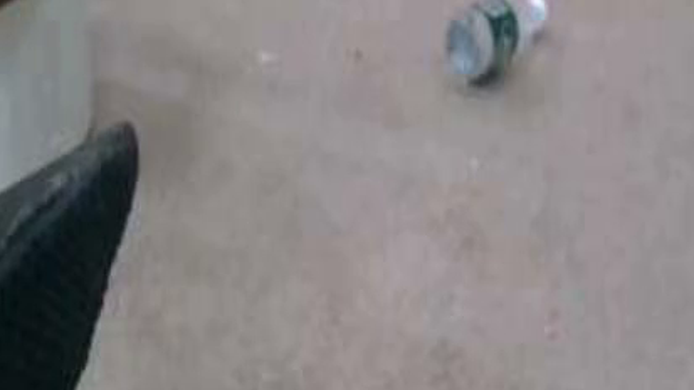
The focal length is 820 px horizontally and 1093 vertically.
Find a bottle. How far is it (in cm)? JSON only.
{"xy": [493, 29], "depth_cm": 86.9}
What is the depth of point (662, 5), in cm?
107.4
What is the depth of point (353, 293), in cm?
64.0
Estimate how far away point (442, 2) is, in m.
1.041
